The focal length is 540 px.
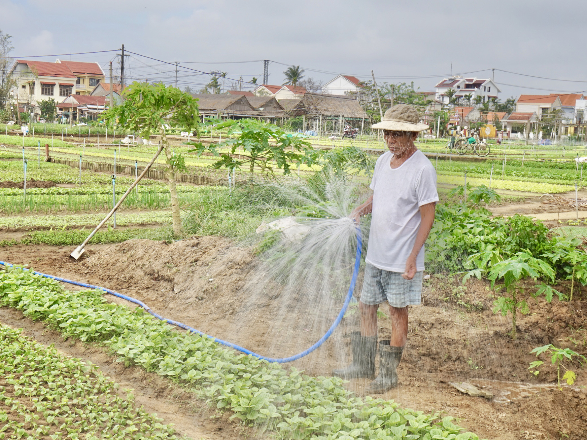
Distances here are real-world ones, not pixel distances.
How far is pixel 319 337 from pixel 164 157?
67.6 feet

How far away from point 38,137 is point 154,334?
3729 centimetres

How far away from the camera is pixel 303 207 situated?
644 cm

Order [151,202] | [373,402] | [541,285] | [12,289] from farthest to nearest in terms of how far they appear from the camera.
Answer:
1. [151,202]
2. [12,289]
3. [541,285]
4. [373,402]

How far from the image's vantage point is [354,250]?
5.02 metres

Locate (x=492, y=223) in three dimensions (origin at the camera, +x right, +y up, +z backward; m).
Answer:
(2.23, -0.04, -6.04)

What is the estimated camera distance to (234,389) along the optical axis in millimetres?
3435

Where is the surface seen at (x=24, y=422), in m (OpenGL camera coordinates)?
(-1.58, -1.18, -3.10)

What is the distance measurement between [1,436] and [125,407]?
0.69 metres

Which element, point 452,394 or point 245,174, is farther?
point 245,174

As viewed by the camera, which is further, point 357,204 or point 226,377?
point 357,204

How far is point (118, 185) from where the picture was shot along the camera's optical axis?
52.5 feet

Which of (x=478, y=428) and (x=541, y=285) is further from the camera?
(x=541, y=285)

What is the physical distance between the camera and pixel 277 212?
22.7 feet

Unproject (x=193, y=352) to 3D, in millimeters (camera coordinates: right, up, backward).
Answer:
(-764, -1007, -4063)

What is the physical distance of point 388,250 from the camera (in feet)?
12.2

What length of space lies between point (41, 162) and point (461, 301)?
771 inches

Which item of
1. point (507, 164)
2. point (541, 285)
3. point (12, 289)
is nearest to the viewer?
point (541, 285)

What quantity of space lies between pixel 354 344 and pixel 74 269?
4.32 m

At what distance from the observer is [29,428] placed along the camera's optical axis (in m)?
3.08

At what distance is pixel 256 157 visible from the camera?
7.74 m

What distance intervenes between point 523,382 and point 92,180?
14.9 metres

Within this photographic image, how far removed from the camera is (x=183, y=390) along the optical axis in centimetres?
358
